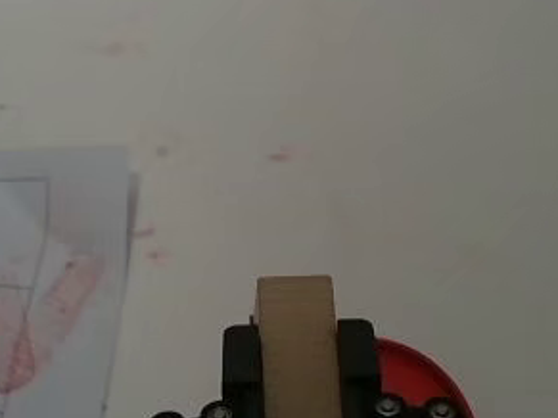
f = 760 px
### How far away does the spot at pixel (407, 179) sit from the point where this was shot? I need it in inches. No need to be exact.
11 in

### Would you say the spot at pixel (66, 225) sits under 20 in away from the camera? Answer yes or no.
yes

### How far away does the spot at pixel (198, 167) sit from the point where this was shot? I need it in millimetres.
274 mm

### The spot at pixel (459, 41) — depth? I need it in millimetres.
312 mm

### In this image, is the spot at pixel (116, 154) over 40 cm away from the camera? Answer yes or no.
no

